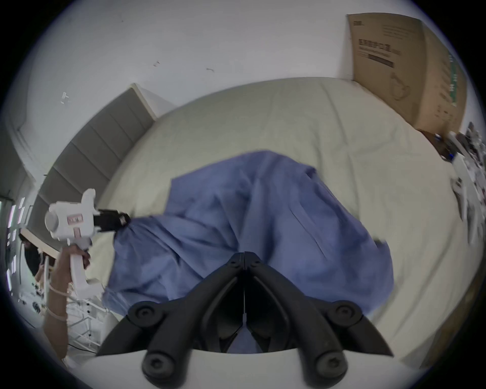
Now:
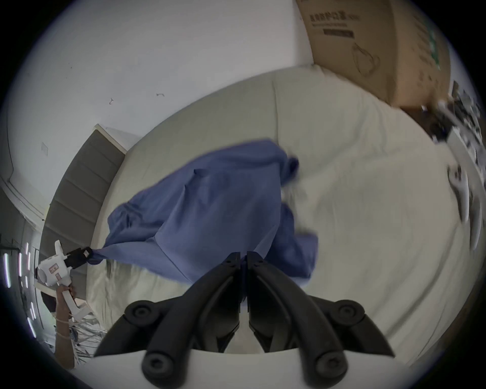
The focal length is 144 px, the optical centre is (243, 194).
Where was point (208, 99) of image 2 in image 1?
[259, 86]
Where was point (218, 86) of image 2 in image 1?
[266, 77]
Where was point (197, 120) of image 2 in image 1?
[254, 99]
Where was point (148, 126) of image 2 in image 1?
[187, 97]
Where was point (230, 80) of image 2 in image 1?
[279, 75]
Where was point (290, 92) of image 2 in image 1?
[340, 98]
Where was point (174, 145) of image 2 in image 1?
[232, 113]
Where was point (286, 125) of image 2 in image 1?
[344, 119]
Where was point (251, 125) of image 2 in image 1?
[315, 112]
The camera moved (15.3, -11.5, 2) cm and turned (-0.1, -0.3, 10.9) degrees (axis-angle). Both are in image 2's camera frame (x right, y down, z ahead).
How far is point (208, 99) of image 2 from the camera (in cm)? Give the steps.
In image 1: (259, 86)
Lens distortion: too large to triangulate
Depth ≈ 61.4 cm
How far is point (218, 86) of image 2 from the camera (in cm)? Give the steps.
In image 1: (266, 77)
Lens distortion: too large to triangulate
Depth ≈ 66.3 cm
